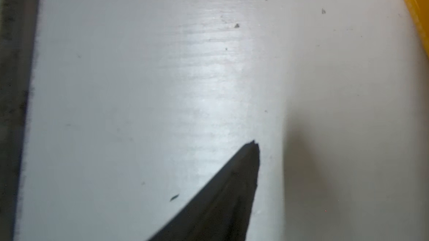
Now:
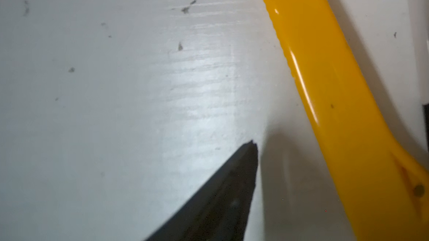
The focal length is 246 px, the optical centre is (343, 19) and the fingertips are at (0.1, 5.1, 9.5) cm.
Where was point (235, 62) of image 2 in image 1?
[367, 26]
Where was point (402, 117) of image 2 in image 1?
out of view
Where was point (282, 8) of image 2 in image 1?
out of view
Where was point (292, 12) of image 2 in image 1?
out of view
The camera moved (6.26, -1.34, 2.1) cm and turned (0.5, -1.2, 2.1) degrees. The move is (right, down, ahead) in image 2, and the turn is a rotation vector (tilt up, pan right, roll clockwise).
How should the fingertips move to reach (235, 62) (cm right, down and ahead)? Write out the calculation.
In image 1: (367, 26)
Lens distortion: small
With the camera's turn undone = (367, 26) rotated by (-0.5, 1.2, -2.1) degrees = (372, 27)
Disparity in x = 372 - 235 = 137 px
Pixels from centre = 372 - 343 = 29 px
Depth = (focal length · move right - pixels from centre · move ahead) / disparity = (246 · 6.26 - 29 · 2.1) / 137 = (1539.96 - 60.9) / 137 = 1479.06 / 137 = 10.8 cm
Right of the camera = (x - centre x) · depth / focal length = (235 - 343) · 10.8 / 246 = -4.7 cm
Down from the camera = (y - centre y) · depth / focal length = (62 - 19) · 10.8 / 246 = 1.9 cm
From the fingertips = (right, down, depth) - fingertips = (-4.7, 1.9, 10.8) - (0.1, 5.1, 9.5) = (-4.8, -3.2, 1.3) cm
Between the fingers? no
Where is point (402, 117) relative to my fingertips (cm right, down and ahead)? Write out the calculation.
In image 1: out of view, so can't triangulate
Depth ≈ 10.9 cm
Right of the camera ≈ 2.6 cm
Down from the camera ≈ 4.1 cm
From the fingertips = (right, down, depth) - fingertips = (2.6, 4.1, 10.9) - (0.1, 5.1, 9.5) = (2.5, -1.0, 1.4) cm
Between the fingers? no
